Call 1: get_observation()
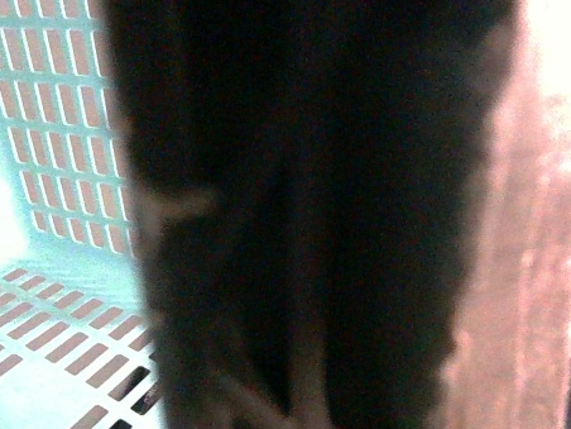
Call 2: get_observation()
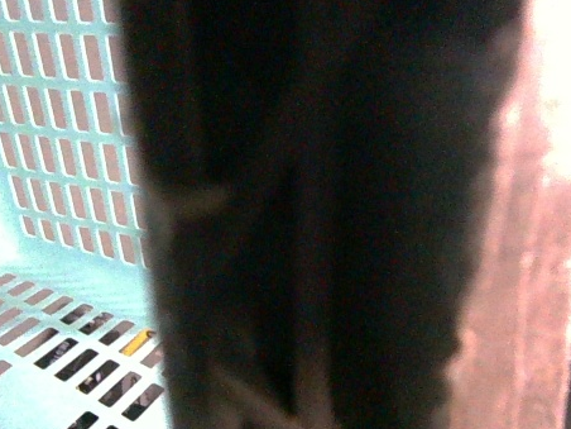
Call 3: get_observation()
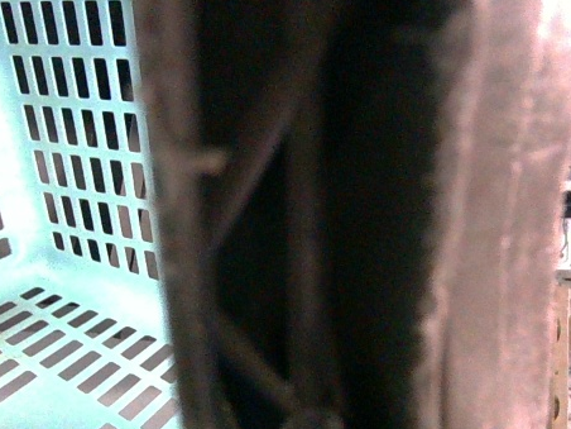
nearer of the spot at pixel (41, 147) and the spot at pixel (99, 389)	spot at pixel (99, 389)
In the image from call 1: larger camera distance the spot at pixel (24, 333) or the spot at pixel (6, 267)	spot at pixel (6, 267)
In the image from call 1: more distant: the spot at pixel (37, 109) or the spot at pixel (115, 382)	spot at pixel (37, 109)
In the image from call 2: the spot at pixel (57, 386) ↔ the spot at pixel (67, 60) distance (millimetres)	166
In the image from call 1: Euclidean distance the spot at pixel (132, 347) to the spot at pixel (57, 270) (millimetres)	88
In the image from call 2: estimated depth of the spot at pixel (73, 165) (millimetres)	290
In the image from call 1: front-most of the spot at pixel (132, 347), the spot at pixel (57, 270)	spot at pixel (132, 347)
